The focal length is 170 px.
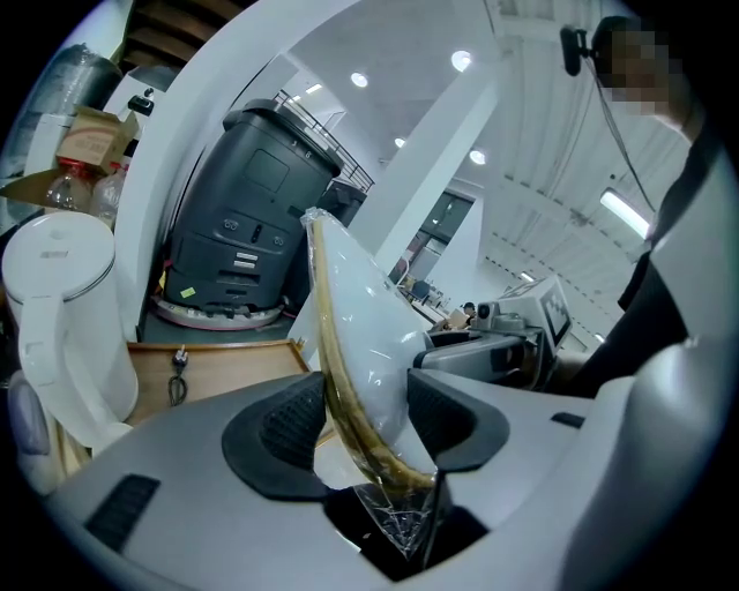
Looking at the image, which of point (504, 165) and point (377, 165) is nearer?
point (504, 165)

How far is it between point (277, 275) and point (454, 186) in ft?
21.775

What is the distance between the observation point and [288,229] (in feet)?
2.499

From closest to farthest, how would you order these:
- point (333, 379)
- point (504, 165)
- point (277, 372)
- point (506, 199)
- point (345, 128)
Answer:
point (333, 379) < point (277, 372) < point (504, 165) < point (506, 199) < point (345, 128)

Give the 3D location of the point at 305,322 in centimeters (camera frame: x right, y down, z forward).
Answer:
(-34.2, 18.1, 92.3)

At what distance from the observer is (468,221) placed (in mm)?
5231

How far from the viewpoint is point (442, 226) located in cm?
593.0

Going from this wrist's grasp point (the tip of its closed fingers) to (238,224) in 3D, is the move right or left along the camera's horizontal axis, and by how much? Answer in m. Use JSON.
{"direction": "left", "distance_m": 0.522}

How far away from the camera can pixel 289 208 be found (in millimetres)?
705

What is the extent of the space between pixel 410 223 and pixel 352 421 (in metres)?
0.829

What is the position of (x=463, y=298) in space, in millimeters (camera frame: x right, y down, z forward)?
(3061, 268, 5126)

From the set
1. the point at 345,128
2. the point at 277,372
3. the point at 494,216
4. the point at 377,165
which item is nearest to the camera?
the point at 277,372

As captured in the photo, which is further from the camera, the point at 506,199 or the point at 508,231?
the point at 508,231

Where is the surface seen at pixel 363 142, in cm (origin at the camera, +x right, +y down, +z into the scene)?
(-14.0, -494.9, 480.3)

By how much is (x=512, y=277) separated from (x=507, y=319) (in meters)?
6.159

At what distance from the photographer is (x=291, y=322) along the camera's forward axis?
1160 mm

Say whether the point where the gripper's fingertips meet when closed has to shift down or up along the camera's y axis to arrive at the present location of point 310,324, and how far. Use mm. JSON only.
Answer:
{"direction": "down", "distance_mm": 135}

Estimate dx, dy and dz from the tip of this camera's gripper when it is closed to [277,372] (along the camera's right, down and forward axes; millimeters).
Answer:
(-232, 153, 274)

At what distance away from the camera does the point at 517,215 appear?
2.227 m

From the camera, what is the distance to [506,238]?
10.262 ft

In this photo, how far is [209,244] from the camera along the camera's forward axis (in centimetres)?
53.1

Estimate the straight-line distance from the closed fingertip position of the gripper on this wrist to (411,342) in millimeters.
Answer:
28

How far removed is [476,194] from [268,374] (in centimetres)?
693.9

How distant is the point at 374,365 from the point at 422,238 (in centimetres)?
688.2

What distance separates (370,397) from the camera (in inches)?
3.48

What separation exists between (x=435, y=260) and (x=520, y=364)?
6336mm
